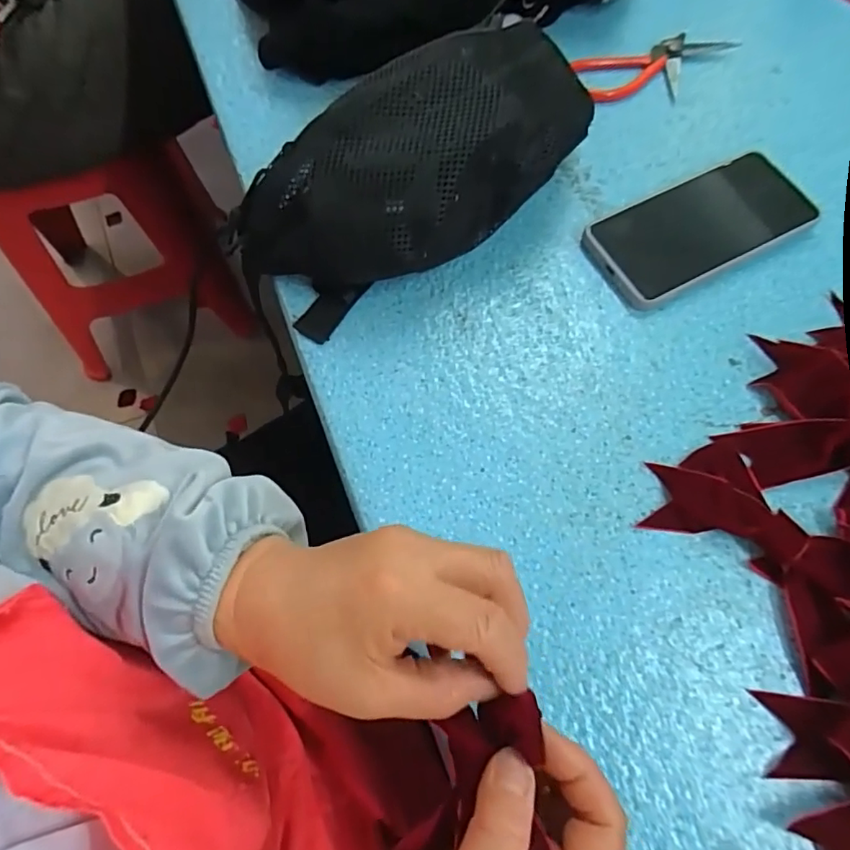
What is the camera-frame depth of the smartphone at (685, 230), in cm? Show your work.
Edge pixels: (602, 275), (788, 179)
Physical size across the view ~ 15.3 cm
Apparent size = sqrt((788 - 602)**2 + (275 - 179)**2) = 209 px
Focal length ~ 560 px
Distance from the camera = focal length * physical size / apparent size = 560 * 15.3 / 209 = 41.0 cm
